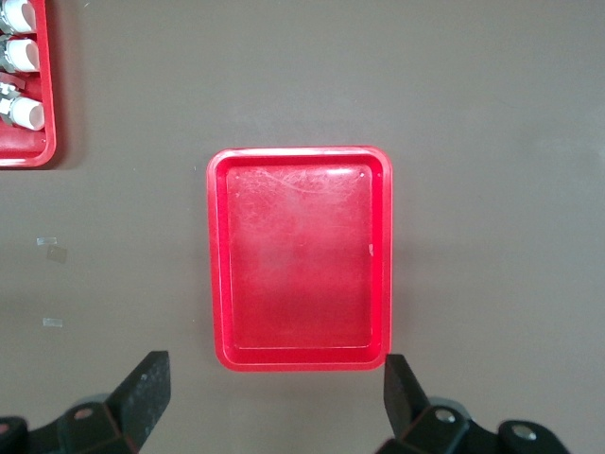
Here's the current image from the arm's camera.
Q: At what distance from the camera does the point at x=25, y=276 appear (centimetres)?
A: The distance between the lens and the point at x=25, y=276 is 57.6 cm.
Q: Under 100 cm from the camera, the point at x=195, y=42?
A: yes
Q: What depth would a depth sensor at the camera report for the point at x=26, y=375 (centimetres)?
A: Looking through the camera, the point at x=26, y=375 is about 59.3 cm away.
Q: how far apart the point at x=386, y=123 and the point at x=316, y=115
Measure in centimetres.
A: Straight-line distance, the point at x=386, y=123 to the point at x=316, y=115: 10.4 cm.
Q: Estimate depth: the point at x=199, y=86. Measure in centimetres.
A: The distance from the camera to the point at x=199, y=86 is 53.9 cm.
Q: Find the distance between the point at x=316, y=115 and the camera. Measure in centimetres.
A: The depth of the point at x=316, y=115 is 54.0 cm.
